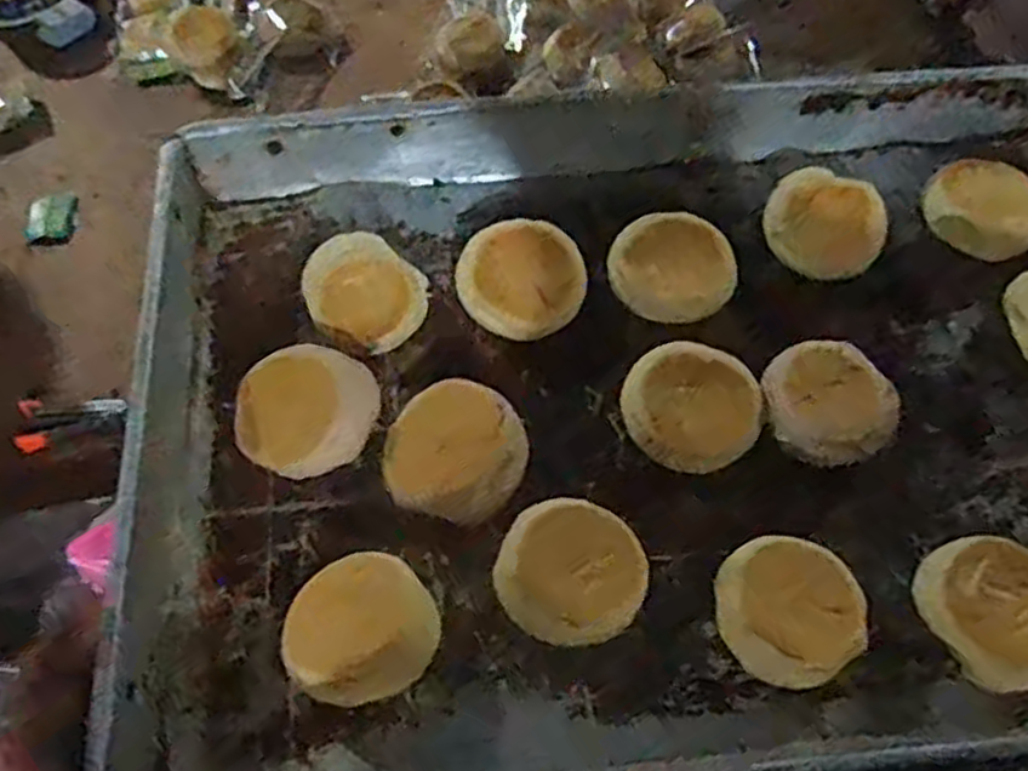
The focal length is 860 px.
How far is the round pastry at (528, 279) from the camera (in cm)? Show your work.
Opposite edges: (454, 279), (588, 279)
Physical span ~ 8.4 cm
Span in the image = 588 - 454 = 134 px
Distance = focal length * physical span / span in the image = 860 * 8.4 / 134 = 53.9 cm
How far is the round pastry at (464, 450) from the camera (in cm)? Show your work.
Opposite edges: (383, 450), (529, 450)
Physical span ~ 8.1 cm
Span in the image = 529 - 383 = 146 px
Distance = focal length * physical span / span in the image = 860 * 8.1 / 146 = 47.7 cm
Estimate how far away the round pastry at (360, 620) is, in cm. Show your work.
Opposite edges: (281, 632), (441, 631)
Physical span ~ 8.0 cm
Span in the image = sqrt((441 - 281)**2 + (632 - 631)**2) = 160 px
Distance = focal length * physical span / span in the image = 860 * 8.0 / 160 = 43.0 cm
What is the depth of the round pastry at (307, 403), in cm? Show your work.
Opposite edges: (234, 412), (380, 412)
Physical span ~ 8.3 cm
Span in the image = 380 - 234 = 146 px
Distance = focal length * physical span / span in the image = 860 * 8.3 / 146 = 48.9 cm
